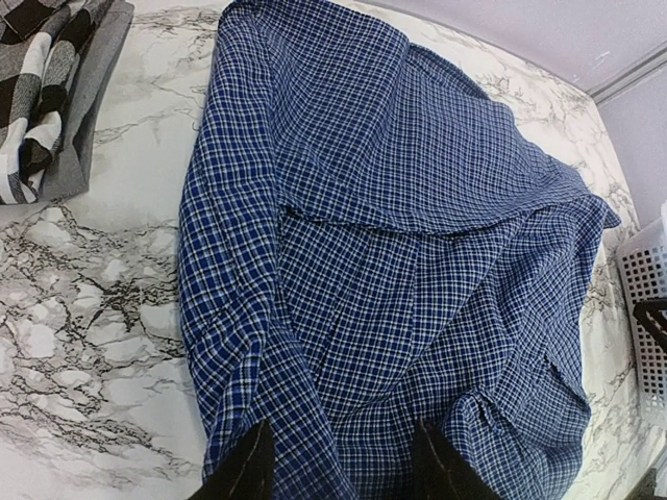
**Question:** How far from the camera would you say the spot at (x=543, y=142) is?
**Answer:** 39.3 cm

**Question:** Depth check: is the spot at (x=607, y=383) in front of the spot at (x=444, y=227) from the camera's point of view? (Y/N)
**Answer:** N

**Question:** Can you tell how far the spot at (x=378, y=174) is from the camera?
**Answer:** 26.9 cm

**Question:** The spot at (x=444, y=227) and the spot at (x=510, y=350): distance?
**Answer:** 10.7 cm

